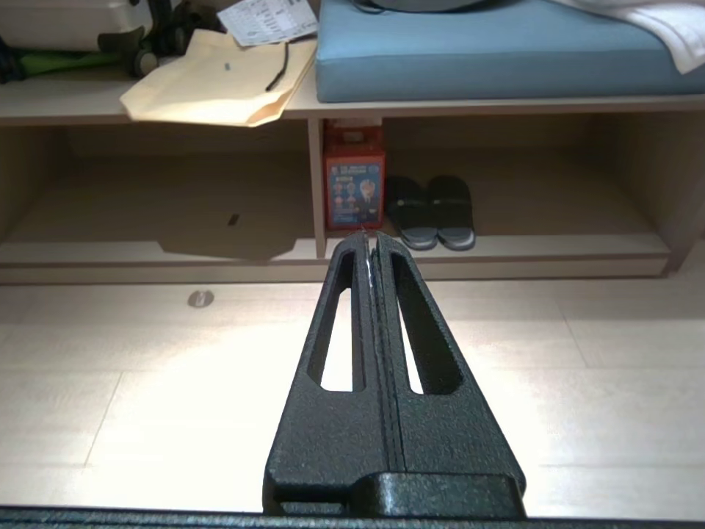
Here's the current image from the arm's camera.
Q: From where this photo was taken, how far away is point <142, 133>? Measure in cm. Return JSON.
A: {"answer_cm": 137.0}
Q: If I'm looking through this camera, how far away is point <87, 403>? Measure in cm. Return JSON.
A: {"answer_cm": 88.1}
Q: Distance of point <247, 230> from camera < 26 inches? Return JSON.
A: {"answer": false}
